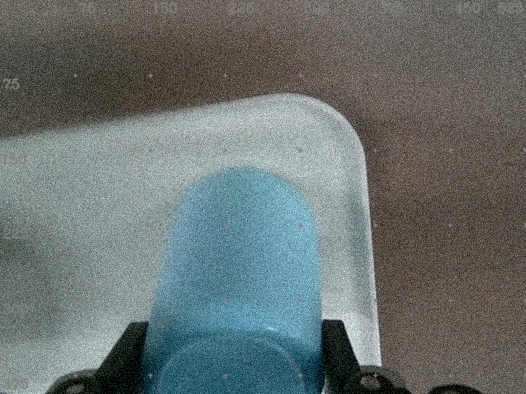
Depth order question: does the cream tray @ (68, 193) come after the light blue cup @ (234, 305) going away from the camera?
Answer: yep
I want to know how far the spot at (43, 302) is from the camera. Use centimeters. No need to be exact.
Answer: Depth: 22cm.
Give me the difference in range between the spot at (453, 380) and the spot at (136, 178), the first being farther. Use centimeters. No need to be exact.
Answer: Estimated 5cm.
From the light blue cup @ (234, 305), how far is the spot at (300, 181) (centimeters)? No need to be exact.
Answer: I get 8cm.
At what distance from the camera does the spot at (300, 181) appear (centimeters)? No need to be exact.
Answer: 20cm, roughly.
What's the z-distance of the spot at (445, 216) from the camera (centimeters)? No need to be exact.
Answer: About 21cm.
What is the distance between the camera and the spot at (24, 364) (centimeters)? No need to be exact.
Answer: Around 24cm.
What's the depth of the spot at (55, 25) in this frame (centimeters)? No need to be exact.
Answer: Depth: 17cm.
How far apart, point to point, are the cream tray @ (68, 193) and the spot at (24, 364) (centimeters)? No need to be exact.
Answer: They're about 11cm apart.
